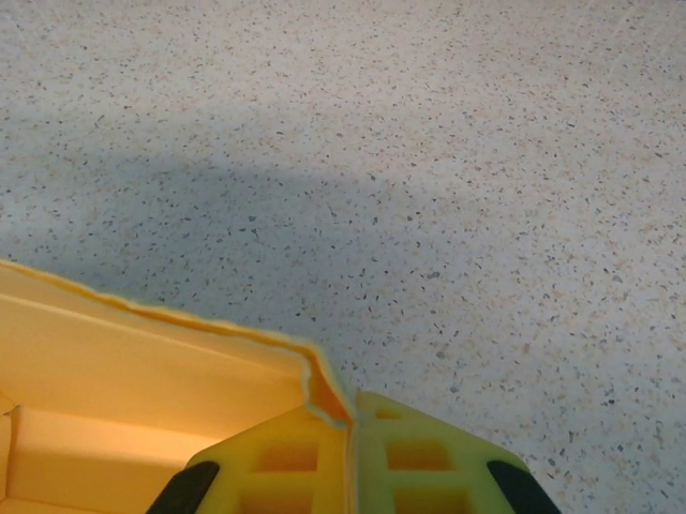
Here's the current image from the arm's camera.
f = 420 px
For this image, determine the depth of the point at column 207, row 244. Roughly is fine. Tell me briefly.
Relative to the camera, the point at column 207, row 244 sits at a depth of 24cm.

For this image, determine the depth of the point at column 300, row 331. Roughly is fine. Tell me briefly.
Relative to the camera, the point at column 300, row 331 sits at a depth of 21cm.

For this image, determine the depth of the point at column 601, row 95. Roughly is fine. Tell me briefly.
Relative to the camera, the point at column 601, row 95 sits at a depth of 30cm.

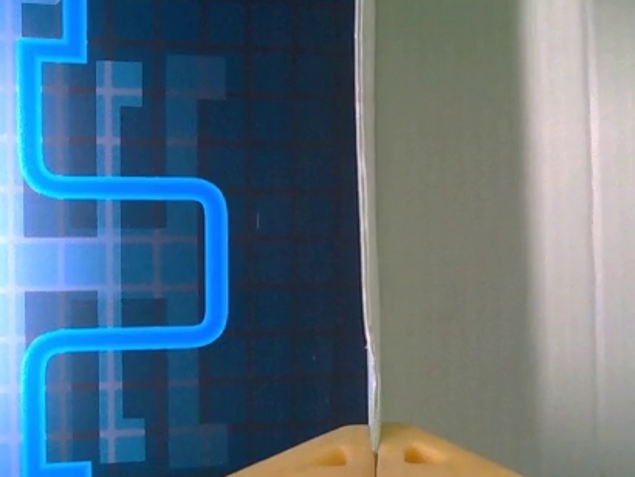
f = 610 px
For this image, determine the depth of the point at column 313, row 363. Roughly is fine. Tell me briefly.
Relative to the camera, the point at column 313, row 363 sits at a depth of 49cm.

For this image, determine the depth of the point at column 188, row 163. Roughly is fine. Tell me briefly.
Relative to the camera, the point at column 188, row 163 sits at a depth of 48cm.

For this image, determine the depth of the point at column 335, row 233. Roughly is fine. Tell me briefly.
Relative to the camera, the point at column 335, row 233 sits at a depth of 49cm.

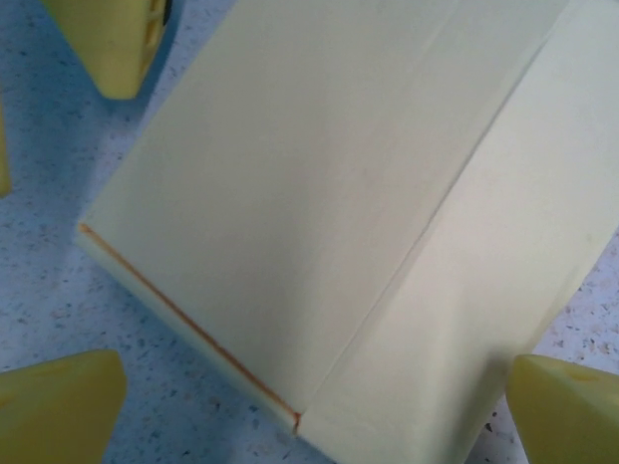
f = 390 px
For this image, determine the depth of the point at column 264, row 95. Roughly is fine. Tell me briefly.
Relative to the camera, the point at column 264, row 95 sits at a depth of 12cm.

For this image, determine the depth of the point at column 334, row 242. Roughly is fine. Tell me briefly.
Relative to the camera, the point at column 334, row 242 sits at a depth of 11cm.

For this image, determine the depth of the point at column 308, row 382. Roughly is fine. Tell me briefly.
Relative to the camera, the point at column 308, row 382 sits at a depth of 10cm.

